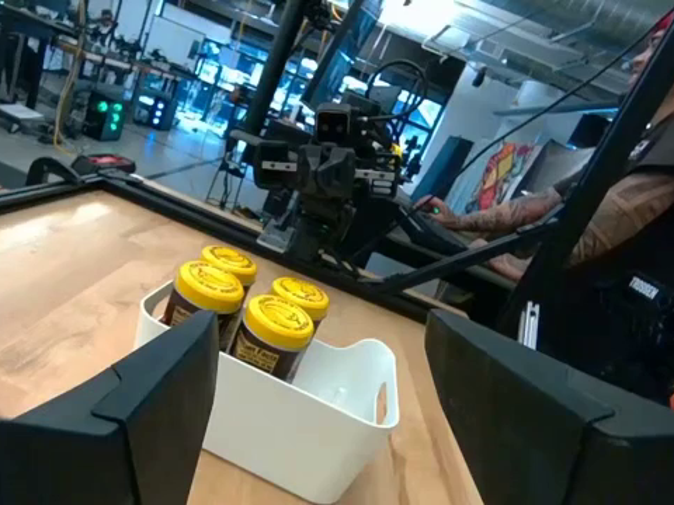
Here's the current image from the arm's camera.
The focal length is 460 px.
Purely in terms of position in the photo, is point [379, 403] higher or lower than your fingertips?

lower

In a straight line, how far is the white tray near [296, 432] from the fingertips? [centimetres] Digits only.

21.2

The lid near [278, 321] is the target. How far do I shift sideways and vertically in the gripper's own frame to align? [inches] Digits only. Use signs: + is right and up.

(-0.4, -3.4)

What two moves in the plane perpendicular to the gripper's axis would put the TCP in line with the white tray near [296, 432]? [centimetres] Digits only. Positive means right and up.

(0.2, -15.5)

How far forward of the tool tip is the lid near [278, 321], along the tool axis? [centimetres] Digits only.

16.9

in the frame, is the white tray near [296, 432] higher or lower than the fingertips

lower

